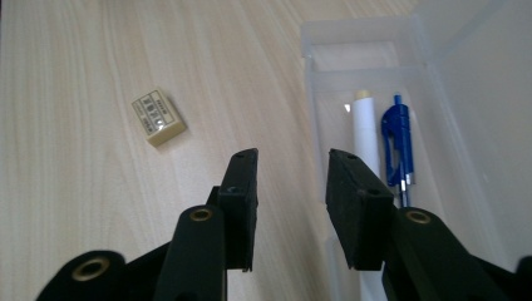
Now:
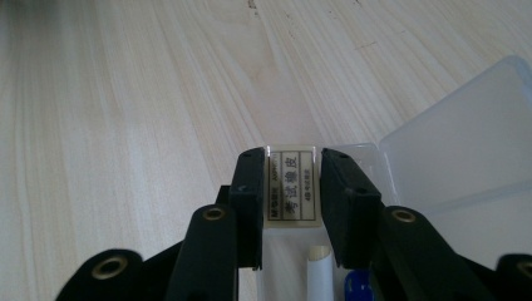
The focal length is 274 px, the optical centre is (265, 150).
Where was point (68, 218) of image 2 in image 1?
[150, 81]
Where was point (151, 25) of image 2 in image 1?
out of view
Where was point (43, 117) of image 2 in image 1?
[124, 14]
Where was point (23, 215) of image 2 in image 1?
[114, 79]
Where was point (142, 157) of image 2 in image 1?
[207, 40]
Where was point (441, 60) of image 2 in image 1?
out of view
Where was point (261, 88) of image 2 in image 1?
out of view
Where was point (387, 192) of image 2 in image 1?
[415, 63]
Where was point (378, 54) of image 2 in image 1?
out of view
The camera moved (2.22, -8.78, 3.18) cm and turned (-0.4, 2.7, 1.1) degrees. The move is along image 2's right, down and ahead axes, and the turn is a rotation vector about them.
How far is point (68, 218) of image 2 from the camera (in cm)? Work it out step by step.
Same point in image 1: (150, 81)
Lens distortion: small
With the camera's turn undone = (150, 81) rotated by (0.4, -2.7, -1.1) degrees = (133, 80)
Shift in y = 80 - 218 = -138 px
Pixels from centre = 80 - 150 = -70 px
Depth = (focal length * move down - pixels from centre * move ahead) / shift = (274 * (-8.78) - (-70) * 3.18) / (-138) = (-2405.72 - (-222.6)) / (-138) = -2183.12 / (-138) = 15.8 cm
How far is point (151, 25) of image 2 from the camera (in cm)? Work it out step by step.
Same point in image 1: out of view, so can't triangulate
Depth: about 21.4 cm
